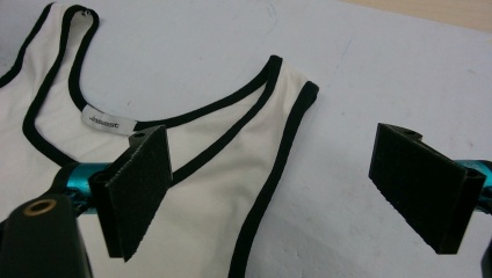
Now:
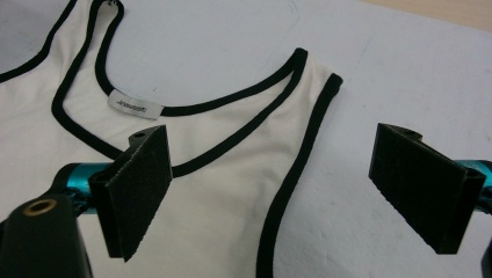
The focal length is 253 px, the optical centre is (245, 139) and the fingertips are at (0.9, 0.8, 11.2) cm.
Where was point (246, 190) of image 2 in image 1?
[219, 209]
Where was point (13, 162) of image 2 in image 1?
out of view
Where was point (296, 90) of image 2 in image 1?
[270, 101]
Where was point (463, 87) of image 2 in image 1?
[445, 89]
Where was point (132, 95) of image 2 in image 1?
[106, 110]
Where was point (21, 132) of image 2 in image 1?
out of view
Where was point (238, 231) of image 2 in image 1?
[210, 252]
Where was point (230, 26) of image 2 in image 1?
[206, 32]
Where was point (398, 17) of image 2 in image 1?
[379, 17]
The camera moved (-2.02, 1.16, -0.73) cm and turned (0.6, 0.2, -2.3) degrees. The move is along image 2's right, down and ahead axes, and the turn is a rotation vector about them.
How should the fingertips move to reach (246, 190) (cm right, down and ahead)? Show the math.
In image 1: (219, 209)
Lens distortion: small
Corrected for the turn = (219, 209) rotated by (-0.6, -0.2, 2.3) degrees = (215, 211)
Parallax in x = 215 - 246 = -31 px
Pixels from centre = 215 - 245 = -30 px
Depth = (focal length * move right - pixels from centre * move ahead) / parallax = (253 * (-2.02) - (-30) * (-0.73)) / (-31) = (-511.06 - 21.9) / (-31) = -532.96 / (-31) = 17.2 cm
Right of the camera = (x - centre x) * depth / focal length = (246 - 245) * 17.2 / 253 = 0.1 cm
Down from the camera = (y - centre y) * depth / focal length = (190 - 139) * 17.2 / 253 = 3.5 cm
From the fingertips = (right, down, depth) - fingertips = (0.1, 3.5, 17.2) - (0.9, 0.8, 11.2) = (-0.8, 2.7, 6.0) cm
Between the fingers? no
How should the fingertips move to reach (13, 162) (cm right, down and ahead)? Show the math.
In image 1: out of view, so can't triangulate
Depth by eye: about 20.2 cm
Right of the camera: about -18.7 cm
Down from the camera: about 1.9 cm
From the fingertips = (right, down, depth) - fingertips = (-18.7, 1.9, 20.2) - (0.9, 0.8, 11.2) = (-19.6, 1.1, 9.0) cm
Between the fingers? no
